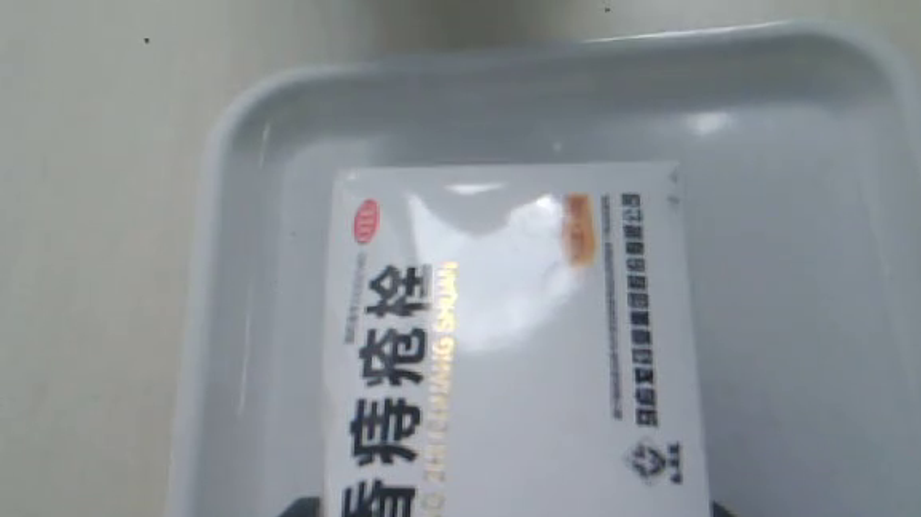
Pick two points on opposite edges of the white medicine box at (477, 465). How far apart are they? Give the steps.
True size ≈ 4.8 cm
Edge pixels: (324, 465), (704, 465)
Apparent size = 704 - 324 = 380 px
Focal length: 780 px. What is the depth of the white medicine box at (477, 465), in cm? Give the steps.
Distance from the camera = focal length * true size / apparent size = 780 * 4.8 / 380 = 9.9 cm
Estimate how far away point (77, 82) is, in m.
0.242
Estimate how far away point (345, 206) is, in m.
0.112
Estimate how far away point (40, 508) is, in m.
0.199
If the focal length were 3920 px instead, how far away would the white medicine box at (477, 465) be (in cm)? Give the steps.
Distance from the camera = focal length * true size / apparent size = 3920 * 4.8 / 380 = 49.5 cm
